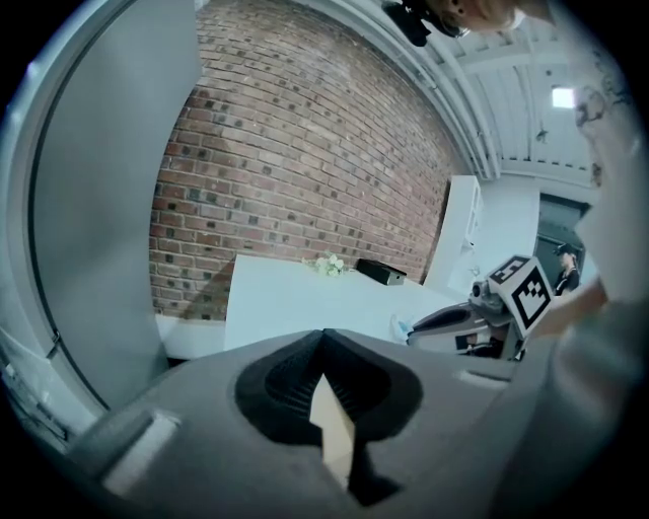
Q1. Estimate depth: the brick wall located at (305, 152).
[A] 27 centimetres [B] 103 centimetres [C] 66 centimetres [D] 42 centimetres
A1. C

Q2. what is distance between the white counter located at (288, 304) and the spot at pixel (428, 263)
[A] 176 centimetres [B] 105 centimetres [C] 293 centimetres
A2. A

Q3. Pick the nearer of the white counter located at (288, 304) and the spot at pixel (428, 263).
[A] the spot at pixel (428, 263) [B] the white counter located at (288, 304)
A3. B

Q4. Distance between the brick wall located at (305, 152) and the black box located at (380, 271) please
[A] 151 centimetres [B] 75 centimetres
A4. B

